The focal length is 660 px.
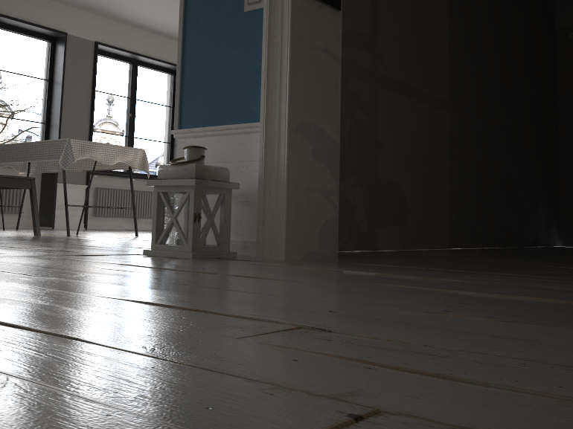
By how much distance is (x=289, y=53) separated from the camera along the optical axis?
278 cm

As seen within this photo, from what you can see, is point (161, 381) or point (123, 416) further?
point (161, 381)

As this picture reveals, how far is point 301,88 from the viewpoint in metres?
2.86

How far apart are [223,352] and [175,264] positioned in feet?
5.12

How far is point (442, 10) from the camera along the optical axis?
5.20 m

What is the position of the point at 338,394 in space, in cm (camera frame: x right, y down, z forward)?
(5, 16, 63)

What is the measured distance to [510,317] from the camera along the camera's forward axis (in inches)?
47.1

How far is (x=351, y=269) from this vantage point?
2.32 metres

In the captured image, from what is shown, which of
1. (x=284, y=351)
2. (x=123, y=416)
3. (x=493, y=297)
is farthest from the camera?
(x=493, y=297)

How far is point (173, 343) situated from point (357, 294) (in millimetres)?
778

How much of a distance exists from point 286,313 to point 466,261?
7.71 feet

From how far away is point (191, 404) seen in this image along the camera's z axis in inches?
22.3

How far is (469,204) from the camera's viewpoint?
221 inches

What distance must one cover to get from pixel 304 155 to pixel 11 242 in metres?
1.84

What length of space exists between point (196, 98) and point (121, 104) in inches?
1856

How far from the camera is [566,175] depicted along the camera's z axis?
7871 millimetres

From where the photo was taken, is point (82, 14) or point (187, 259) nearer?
point (187, 259)

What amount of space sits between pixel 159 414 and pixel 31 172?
6852 millimetres

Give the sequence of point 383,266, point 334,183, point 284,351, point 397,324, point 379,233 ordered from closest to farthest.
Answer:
1. point 284,351
2. point 397,324
3. point 383,266
4. point 334,183
5. point 379,233

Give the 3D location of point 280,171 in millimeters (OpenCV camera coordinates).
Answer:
(-24, -183, 2793)

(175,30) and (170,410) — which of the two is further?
(175,30)

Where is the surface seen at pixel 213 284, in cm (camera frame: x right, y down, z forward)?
(-18, 17, 163)

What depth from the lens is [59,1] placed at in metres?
8.38
